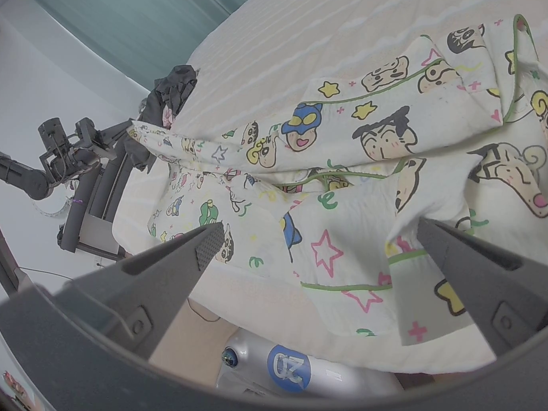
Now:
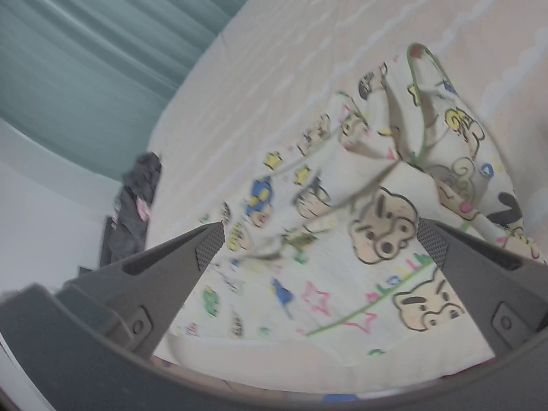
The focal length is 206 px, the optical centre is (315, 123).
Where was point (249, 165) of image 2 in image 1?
[293, 92]
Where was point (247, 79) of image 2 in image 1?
[311, 12]
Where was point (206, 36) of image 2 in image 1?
out of view
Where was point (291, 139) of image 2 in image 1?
[352, 76]
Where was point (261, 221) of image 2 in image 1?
[297, 144]
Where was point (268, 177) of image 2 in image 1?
[319, 104]
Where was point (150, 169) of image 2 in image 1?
[185, 81]
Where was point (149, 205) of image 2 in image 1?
[174, 114]
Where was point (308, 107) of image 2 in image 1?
[376, 49]
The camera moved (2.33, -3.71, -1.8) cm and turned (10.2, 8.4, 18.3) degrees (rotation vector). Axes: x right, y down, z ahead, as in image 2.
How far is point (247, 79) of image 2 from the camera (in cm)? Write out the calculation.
Match in image 1: (311, 12)
Lens distortion: too large to triangulate
Depth by eye: about 45.3 cm
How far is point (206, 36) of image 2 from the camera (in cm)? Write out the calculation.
Match in image 1: out of view, so can't triangulate
Depth by eye: about 138.4 cm
